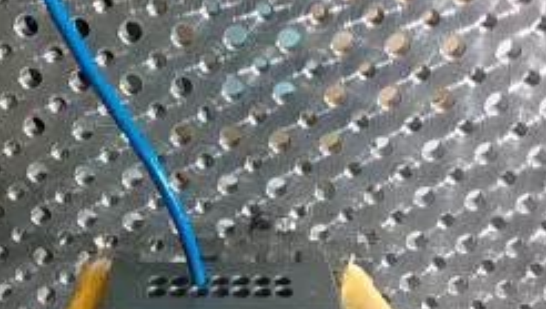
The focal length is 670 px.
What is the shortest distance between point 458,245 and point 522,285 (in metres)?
0.034

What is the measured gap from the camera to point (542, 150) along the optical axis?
10.84 inches

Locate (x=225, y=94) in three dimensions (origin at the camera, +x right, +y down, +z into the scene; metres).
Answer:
(-0.019, -0.024, 0.264)

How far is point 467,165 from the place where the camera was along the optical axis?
27.5cm

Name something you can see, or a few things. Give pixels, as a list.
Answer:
- blue cable (109, 96)

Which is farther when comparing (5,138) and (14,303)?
(14,303)

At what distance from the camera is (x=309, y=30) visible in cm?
25.5

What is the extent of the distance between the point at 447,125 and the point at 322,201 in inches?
2.24

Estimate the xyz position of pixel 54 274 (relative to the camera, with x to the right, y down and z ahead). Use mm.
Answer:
(-98, 54, 292)

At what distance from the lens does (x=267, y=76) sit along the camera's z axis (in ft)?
0.858

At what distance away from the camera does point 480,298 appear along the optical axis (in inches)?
11.70

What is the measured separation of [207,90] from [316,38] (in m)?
0.046

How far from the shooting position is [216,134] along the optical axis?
0.269 metres

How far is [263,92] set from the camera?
0.865ft

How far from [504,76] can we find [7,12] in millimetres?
190

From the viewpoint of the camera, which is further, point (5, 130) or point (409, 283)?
point (409, 283)

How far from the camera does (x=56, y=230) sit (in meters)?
0.284

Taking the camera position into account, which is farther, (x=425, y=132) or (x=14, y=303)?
(x=14, y=303)
